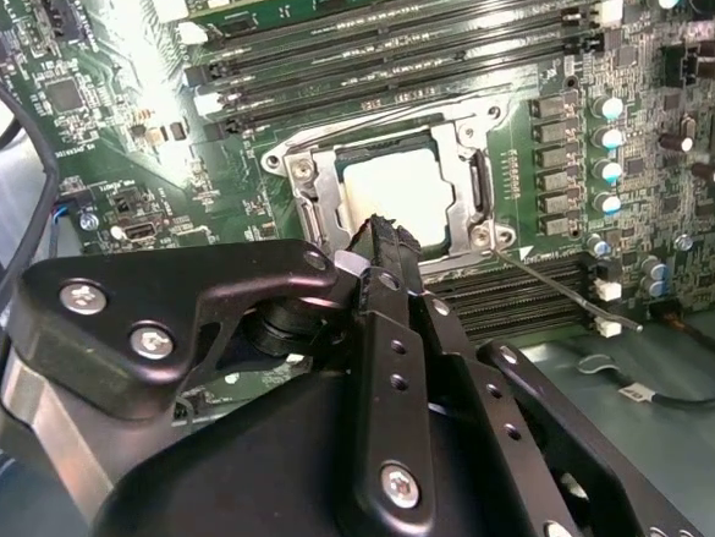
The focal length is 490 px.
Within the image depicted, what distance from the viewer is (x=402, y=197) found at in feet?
0.67

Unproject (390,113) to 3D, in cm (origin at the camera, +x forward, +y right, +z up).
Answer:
(19.7, 1.3, 6.3)

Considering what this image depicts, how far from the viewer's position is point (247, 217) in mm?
215

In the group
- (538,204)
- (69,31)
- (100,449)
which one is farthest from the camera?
(538,204)

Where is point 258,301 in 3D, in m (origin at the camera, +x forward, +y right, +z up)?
(0.097, -0.020, -0.007)

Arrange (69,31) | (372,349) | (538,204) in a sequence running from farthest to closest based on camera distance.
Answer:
(538,204) → (69,31) → (372,349)

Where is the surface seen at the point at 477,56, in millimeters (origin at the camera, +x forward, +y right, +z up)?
(189, 46, 82)

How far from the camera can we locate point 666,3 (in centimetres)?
17.7

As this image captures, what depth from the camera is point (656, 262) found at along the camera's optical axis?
0.738ft

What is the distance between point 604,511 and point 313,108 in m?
0.17

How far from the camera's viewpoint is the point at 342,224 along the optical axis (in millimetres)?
210

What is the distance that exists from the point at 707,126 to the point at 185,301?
8.84 inches

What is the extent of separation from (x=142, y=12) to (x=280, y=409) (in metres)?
0.17

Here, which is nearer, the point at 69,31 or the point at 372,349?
the point at 372,349

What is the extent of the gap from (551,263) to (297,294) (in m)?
0.16

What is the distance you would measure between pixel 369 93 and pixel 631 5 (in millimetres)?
104

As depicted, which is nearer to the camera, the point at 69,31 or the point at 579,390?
the point at 69,31

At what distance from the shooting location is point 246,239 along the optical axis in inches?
8.64

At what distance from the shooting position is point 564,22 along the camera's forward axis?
183mm

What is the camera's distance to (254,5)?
0.504 feet

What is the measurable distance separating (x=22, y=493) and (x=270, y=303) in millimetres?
218

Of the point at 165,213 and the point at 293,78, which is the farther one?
the point at 165,213

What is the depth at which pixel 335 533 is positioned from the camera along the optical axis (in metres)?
0.06
